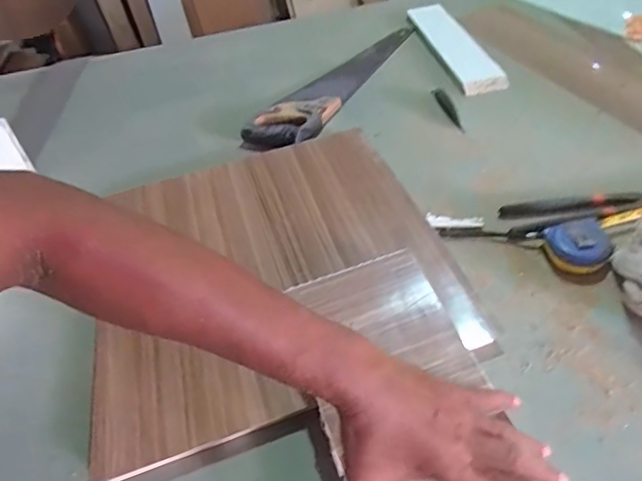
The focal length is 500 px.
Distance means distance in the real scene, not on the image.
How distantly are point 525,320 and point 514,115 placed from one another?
42.5 cm

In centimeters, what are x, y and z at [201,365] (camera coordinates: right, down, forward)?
(-12.0, 12.6, 51.6)

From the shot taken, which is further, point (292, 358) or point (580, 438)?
point (580, 438)

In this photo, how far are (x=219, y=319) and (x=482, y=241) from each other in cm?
41.0

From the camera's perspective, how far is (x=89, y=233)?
299mm

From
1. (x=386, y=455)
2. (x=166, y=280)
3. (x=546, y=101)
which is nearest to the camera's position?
(x=166, y=280)

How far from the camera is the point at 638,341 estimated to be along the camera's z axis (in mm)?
494

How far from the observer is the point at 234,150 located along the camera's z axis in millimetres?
918

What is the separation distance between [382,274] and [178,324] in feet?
0.894

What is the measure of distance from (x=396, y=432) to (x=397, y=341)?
15.1cm

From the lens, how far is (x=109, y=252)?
0.299 m

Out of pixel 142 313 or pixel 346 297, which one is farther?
pixel 346 297

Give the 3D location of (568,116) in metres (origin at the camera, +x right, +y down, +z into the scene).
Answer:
(0.402, -0.202, 0.791)

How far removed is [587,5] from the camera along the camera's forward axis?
1446 mm

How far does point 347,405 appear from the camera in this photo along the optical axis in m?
0.351

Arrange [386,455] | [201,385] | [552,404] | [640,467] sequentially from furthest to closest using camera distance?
[201,385]
[552,404]
[640,467]
[386,455]

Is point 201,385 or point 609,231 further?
point 609,231

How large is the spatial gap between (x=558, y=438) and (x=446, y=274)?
213 mm

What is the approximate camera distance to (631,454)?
420mm

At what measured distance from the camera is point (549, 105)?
82.2 cm

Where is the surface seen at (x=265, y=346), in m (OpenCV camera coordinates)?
(-0.037, 0.071, 0.340)

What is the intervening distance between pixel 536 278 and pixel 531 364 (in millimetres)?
121

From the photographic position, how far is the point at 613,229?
60.4 centimetres
